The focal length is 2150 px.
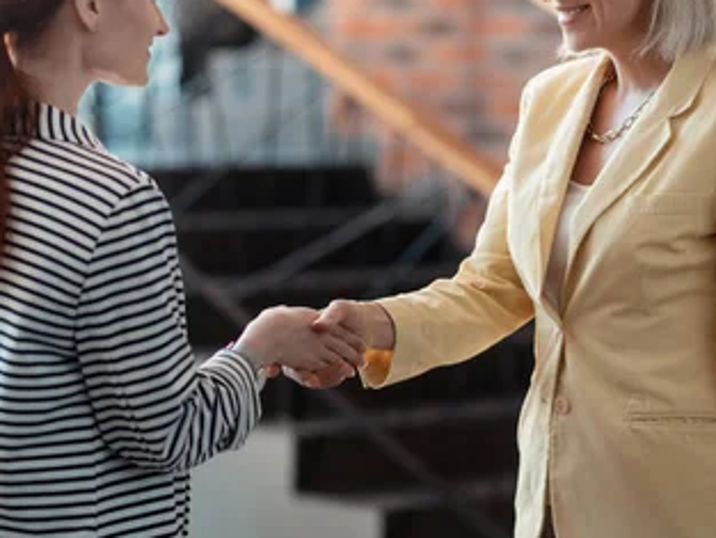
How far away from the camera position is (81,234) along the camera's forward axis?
2.18 metres

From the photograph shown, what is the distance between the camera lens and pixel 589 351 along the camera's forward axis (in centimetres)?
247

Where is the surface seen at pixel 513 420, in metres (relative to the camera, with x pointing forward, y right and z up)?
(5.63, 0.41, -0.40)

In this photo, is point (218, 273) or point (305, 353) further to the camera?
point (218, 273)

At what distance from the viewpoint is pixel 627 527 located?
244 cm

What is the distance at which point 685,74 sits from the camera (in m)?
2.45

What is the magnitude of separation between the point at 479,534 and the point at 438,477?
238 mm

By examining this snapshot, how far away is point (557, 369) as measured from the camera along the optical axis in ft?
8.25

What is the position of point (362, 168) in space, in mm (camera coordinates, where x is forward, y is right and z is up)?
(6723, 14, 315)

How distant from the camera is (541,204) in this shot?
8.33 feet

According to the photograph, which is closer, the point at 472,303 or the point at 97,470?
the point at 97,470

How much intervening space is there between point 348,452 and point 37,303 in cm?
321

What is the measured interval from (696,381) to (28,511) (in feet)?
2.48

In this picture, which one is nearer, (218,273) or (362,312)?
(362,312)

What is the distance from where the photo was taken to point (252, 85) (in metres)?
8.37

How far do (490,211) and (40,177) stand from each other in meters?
0.74

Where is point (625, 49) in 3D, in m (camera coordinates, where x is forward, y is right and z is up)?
(2.50, 0.31, 0.26)

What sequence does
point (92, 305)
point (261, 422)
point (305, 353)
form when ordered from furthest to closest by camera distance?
point (261, 422) → point (305, 353) → point (92, 305)

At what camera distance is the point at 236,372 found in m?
2.36

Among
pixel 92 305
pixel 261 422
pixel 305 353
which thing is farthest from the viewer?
pixel 261 422

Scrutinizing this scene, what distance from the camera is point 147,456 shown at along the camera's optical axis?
221 centimetres

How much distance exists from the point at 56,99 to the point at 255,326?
415 millimetres

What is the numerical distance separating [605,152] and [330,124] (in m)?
4.50
